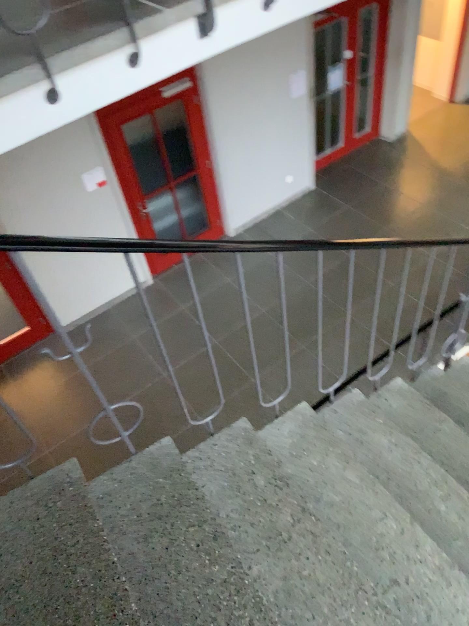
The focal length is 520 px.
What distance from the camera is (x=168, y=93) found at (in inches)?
72.9

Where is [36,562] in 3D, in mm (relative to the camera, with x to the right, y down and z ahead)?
(-519, 675, 1365)

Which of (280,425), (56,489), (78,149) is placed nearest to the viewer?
(56,489)

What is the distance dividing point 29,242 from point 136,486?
0.90 m

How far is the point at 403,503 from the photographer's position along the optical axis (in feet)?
6.50

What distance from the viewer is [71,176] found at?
497 centimetres

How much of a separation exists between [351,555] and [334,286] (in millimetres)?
883

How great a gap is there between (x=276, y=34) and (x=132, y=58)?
0.58 meters

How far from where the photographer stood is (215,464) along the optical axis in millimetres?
1854

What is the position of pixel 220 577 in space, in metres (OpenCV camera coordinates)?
(-0.04, 0.76, 1.46)

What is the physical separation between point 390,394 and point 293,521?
3.31 feet

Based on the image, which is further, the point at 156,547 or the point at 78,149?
the point at 78,149

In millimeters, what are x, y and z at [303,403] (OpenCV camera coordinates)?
(284, 396, 2115)

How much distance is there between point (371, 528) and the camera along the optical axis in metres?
1.78

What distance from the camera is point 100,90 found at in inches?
64.8

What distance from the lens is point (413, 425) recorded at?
2352mm

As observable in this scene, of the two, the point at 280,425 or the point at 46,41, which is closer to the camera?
the point at 46,41

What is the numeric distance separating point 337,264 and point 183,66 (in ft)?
2.84

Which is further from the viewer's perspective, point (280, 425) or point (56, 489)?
point (280, 425)

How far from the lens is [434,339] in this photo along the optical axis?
2.65 m

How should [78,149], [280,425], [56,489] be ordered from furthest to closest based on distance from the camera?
[78,149] → [280,425] → [56,489]

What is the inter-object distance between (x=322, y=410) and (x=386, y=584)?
0.73 meters

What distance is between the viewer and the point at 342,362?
2072 mm
